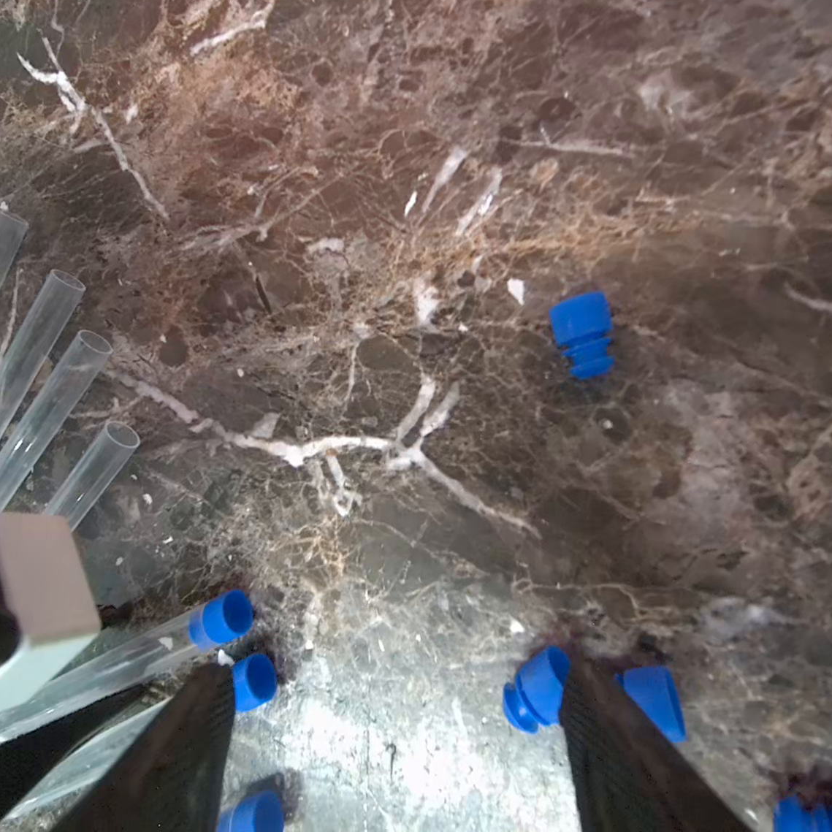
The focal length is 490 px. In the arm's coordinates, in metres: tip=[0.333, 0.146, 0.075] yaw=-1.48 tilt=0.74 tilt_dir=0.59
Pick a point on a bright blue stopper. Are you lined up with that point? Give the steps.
Bright blue stopper: at (647, 684)
Spot straight below the gripper: (472, 617)
Error right in the image ≈ 0.047 m
Error up in the image ≈ -0.007 m
Image right, in the arm's axes = (cos(yaw), sin(yaw)) = (cos(-1.48), sin(-1.48)) = (0.091, -0.996)
Image up, in the arm's axes = (-sin(yaw), cos(yaw)) = (0.996, 0.091)
Move = error right × image right + error up × image up = 0.047 × (0.091, -0.996) + (-0.007) × (0.996, 0.091) = (-0.003, -0.047) m
Goal = tip + move = (0.333, 0.146) + (-0.003, -0.047) = (0.330, 0.099) m
Distance to move = √((-0.003)² + (-0.047)²) = 0.047 m
Lined up (within 0.02 m)? 0.047 ≥ 0.02, so no
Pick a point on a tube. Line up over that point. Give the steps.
Tube: at (4, 234)
Spot straight below the gripper: (472, 617)
Error right in the image ≈ -0.252 m
Error up in the image ≈ 0.163 m
Image right, in the arm's axes = (cos(yaw), sin(yaw)) = (cos(-1.48), sin(-1.48)) = (0.091, -0.996)
Image up, in the arm's axes = (-sin(yaw), cos(yaw)) = (0.996, 0.091)
Move = error right × image right + error up × image up = -0.252 × (0.091, -0.996) + 0.163 × (0.996, 0.091) = (0.139, 0.266) m
Goal = tip + move = (0.333, 0.146) + (0.139, 0.266) = (0.472, 0.412) m
Distance to move = √(0.139² + 0.266²) = 0.300 m
Already lined up (within 0.02 m)? 0.300 ≥ 0.02, so no
